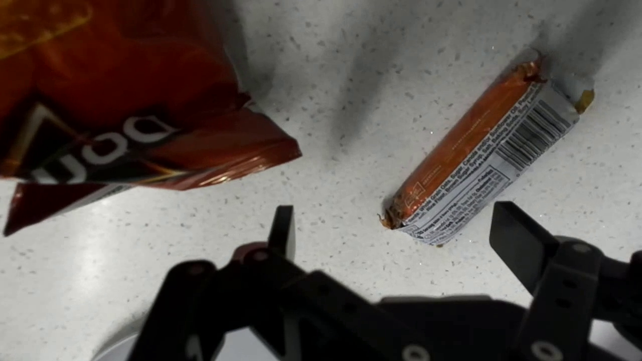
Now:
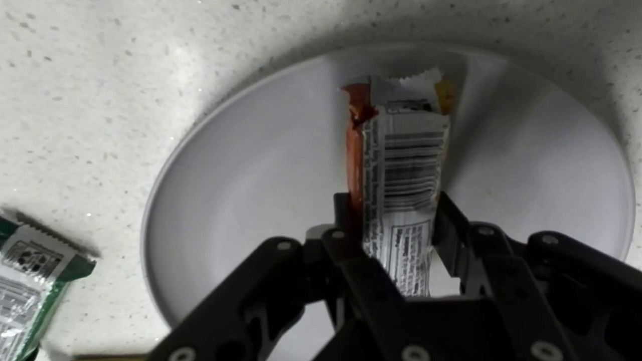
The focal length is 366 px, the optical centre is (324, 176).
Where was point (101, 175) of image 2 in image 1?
[47, 337]
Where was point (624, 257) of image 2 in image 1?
out of view
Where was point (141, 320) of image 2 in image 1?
out of view
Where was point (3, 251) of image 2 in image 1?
out of view
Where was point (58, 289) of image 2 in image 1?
out of view
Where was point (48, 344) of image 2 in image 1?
out of view
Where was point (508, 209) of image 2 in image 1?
out of view
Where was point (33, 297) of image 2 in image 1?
out of view
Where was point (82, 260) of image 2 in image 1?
out of view
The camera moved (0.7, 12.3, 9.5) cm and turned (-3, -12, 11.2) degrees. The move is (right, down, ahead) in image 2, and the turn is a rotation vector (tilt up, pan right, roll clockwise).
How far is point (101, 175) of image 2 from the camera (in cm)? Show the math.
In image 1: (47, 337)
Lens distortion: small
With the camera's turn undone = (47, 337) rotated by (3, 12, -11.2) degrees = (185, 335)
Disparity in y = 335 - 175 = 160 px
Pixels from centre = 335 - 176 = 159 px
Depth = (focal length × move down - pixels from centre × move ahead) / disparity = (366 × 12.3 - 159 × 9.5) / 160 = (4501.8 - 1510.5) / 160 = 2991.3 / 160 = 18.7 cm
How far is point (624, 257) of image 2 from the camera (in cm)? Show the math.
In image 1: out of view, so can't triangulate
Estimated depth ≈ 21.1 cm
